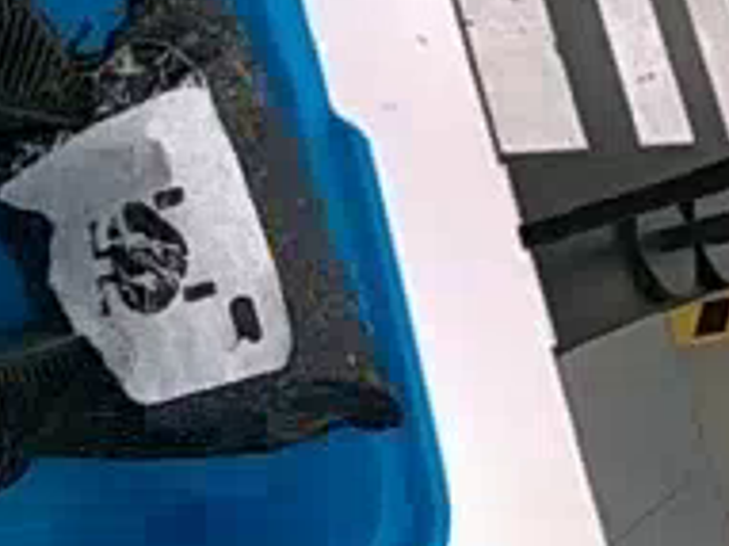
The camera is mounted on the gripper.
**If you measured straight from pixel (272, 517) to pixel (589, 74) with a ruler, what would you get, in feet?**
7.2 feet

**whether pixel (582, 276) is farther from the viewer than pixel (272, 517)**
yes

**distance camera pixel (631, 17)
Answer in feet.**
8.4 feet

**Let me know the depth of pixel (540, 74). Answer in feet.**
6.7 feet

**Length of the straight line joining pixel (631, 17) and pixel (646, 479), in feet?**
4.7 feet

